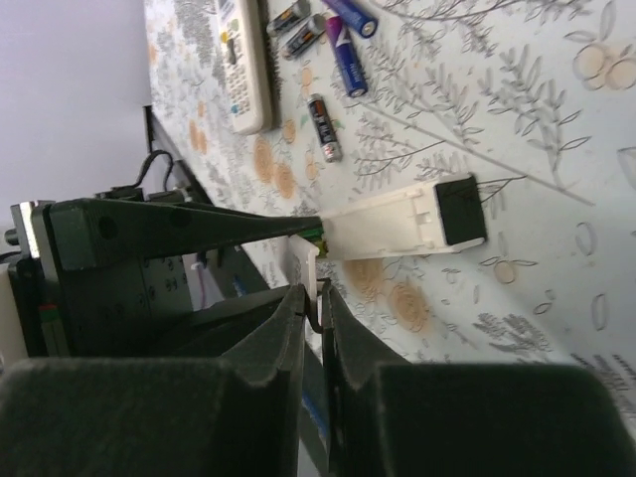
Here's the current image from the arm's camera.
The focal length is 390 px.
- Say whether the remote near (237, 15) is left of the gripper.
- yep
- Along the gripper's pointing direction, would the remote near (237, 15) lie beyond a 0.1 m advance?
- yep
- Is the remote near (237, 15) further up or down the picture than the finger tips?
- up
